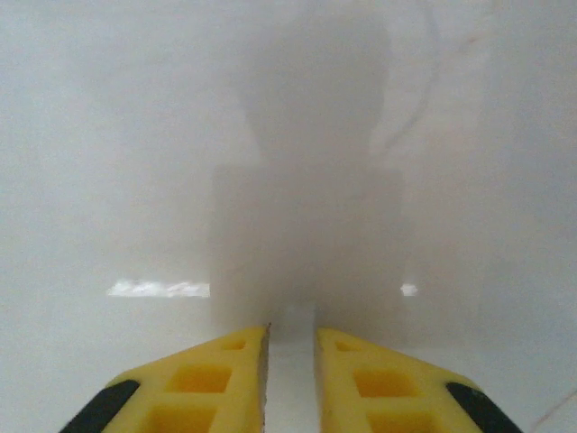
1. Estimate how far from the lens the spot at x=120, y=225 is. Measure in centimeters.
9 cm
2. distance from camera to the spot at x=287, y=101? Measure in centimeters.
7 cm
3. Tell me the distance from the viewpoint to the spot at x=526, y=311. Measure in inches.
4 in
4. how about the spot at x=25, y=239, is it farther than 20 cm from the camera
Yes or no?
no
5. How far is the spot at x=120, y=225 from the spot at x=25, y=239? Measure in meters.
0.03 m
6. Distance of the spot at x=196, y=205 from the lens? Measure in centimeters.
8 cm
